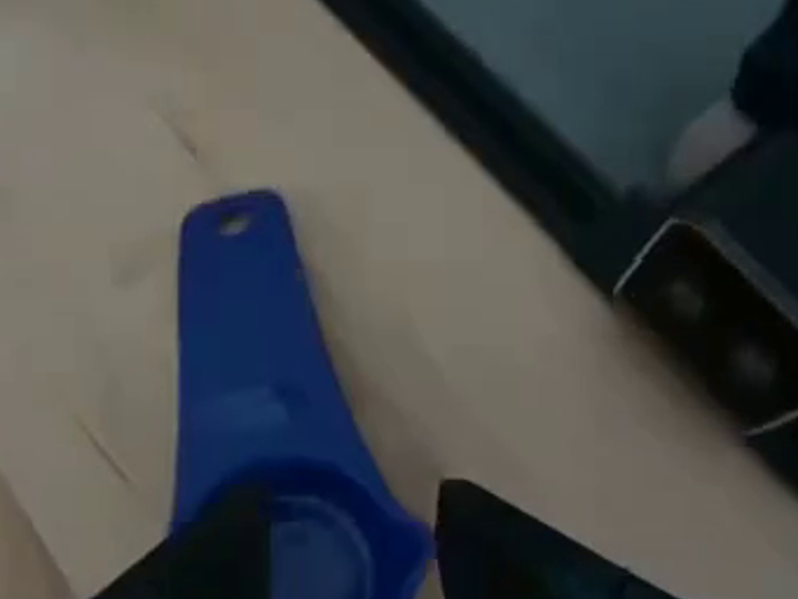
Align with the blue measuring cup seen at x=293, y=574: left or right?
left

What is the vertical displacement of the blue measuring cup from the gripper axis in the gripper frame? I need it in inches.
1.6 down

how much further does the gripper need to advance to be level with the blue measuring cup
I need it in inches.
1.9

